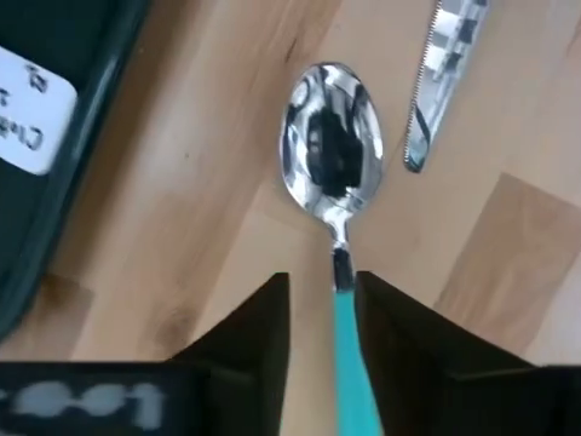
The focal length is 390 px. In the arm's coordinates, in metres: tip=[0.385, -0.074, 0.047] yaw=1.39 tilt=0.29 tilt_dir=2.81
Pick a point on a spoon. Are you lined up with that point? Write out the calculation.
Spoon: pixel (332, 138)
Going straight down, the gripper lands at: (309, 258)
Offset right in the picture ≈ 0.007 m
Offset up in the picture ≈ 0.047 m
Picture right, in the arm's axes = (cos(yaw), sin(yaw)) = (cos(1.39), sin(1.39)) = (0.180, 0.984)
Picture up, in the arm's axes = (-sin(yaw), cos(yaw)) = (-0.984, 0.180)
Move = offset right * picture right + offset up * picture up = 0.007 * (0.180, 0.984) + 0.047 * (-0.984, 0.180) = (-0.045, 0.015) m
Goal = tip + move = (0.385, -0.074) + (-0.045, 0.015) = (0.340, -0.059) m
Length of the move = sqrt((-0.045)^2 + 0.015^2) = 0.047 m
Lined up (within 0.02 m)? 0.047 >= 0.02, so no
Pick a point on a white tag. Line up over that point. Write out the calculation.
White tag: pixel (6, 107)
Going straight down, the gripper lands at: (309, 258)
Offset right in the picture ≈ -0.115 m
Offset up in the picture ≈ 0.059 m
Picture right, in the arm's axes = (cos(yaw), sin(yaw)) = (cos(1.39), sin(1.39)) = (0.180, 0.984)
Picture up, in the arm's axes = (-sin(yaw), cos(yaw)) = (-0.984, 0.180)
Move = offset right * picture right + offset up * picture up = -0.115 * (0.180, 0.984) + 0.059 * (-0.984, 0.180) = (-0.079, -0.103) m
Goal = tip + move = (0.385, -0.074) + (-0.079, -0.103) = (0.306, -0.177) m
Length of the move = sqrt((-0.079)^2 + (-0.103)^2) = 0.130 m
Lined up already (within 0.02 m)? 0.130 >= 0.02, so no
